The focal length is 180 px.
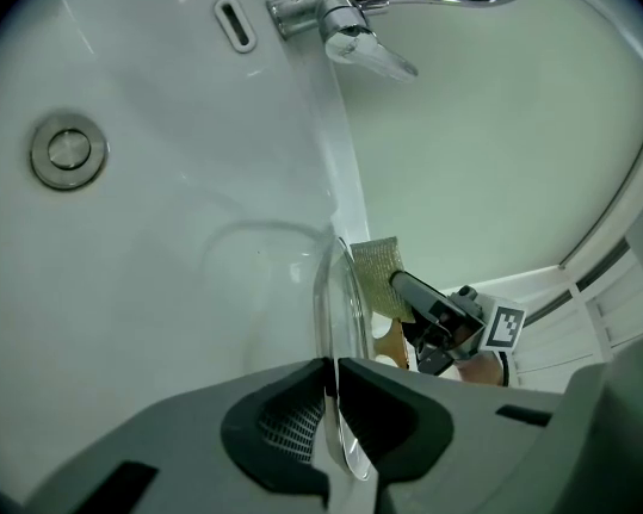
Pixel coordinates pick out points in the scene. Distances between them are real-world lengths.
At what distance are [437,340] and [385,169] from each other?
0.431 m

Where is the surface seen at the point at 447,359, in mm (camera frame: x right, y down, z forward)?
(175, 139, 193)

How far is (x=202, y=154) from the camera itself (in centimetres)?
15.4

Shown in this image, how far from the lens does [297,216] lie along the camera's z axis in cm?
27.4

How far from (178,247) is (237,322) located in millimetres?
111

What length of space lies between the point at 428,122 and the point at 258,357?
59.3cm

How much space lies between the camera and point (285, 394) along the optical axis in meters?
0.062

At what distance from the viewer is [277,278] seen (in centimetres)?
28.1

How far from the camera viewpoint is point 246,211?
0.217 metres

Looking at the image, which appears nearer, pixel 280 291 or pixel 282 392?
pixel 282 392

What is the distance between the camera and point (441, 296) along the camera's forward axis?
19.4cm

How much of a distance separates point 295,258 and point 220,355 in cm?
19.5

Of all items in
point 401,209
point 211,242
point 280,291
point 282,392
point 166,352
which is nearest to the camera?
point 282,392

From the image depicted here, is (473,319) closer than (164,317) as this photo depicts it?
No

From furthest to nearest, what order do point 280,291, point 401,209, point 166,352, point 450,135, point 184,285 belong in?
1. point 401,209
2. point 450,135
3. point 280,291
4. point 184,285
5. point 166,352

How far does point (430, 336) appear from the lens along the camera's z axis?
0.217 m

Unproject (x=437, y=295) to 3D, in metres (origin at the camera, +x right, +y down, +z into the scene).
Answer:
(0.141, 0.045, 0.193)

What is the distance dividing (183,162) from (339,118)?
0.684 feet

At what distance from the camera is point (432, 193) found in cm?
50.9

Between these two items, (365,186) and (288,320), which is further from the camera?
(365,186)

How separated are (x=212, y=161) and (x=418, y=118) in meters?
0.443

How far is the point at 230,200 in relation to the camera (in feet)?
0.651

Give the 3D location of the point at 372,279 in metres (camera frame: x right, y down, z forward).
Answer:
(0.070, 0.030, 0.238)
